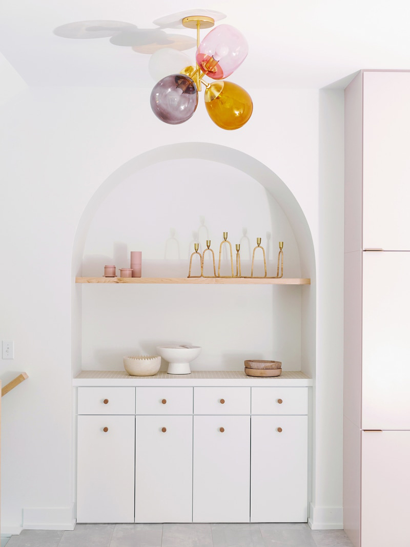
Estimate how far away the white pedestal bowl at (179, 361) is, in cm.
326.8
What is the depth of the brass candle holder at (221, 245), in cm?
336.5
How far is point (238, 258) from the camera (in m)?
3.375
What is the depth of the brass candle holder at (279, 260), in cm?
339.5
